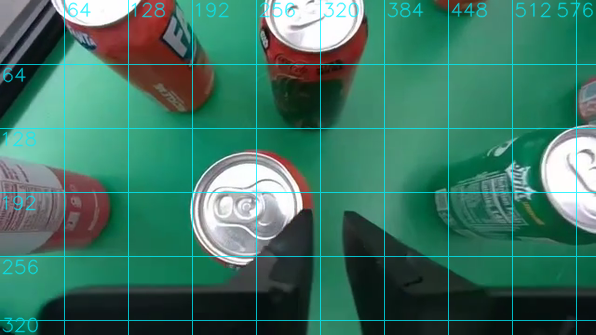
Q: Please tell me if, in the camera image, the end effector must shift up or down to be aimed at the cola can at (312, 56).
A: Up.
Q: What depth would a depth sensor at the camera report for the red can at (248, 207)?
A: 15 centimetres.
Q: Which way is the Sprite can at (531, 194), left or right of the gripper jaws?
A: Right.
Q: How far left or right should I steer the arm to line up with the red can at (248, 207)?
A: Left 4 centimetres.
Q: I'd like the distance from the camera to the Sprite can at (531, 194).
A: 16 centimetres.
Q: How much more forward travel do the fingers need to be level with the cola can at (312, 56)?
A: 8 centimetres.
